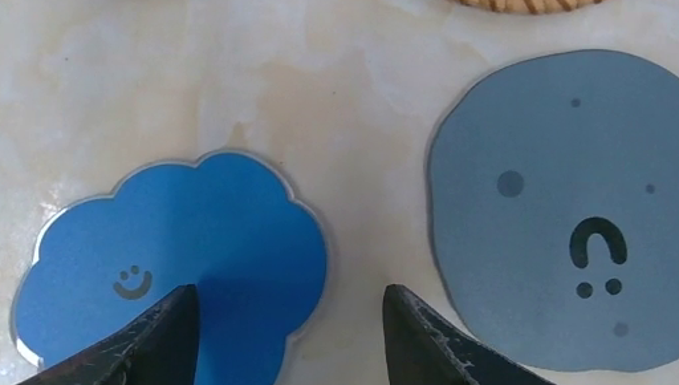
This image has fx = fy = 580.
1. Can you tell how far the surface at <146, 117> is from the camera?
approximately 15.2 cm
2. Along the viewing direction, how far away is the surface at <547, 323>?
approximately 15.2 cm
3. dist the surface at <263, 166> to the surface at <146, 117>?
approximately 3.4 cm
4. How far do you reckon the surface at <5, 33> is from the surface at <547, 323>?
approximately 16.4 cm
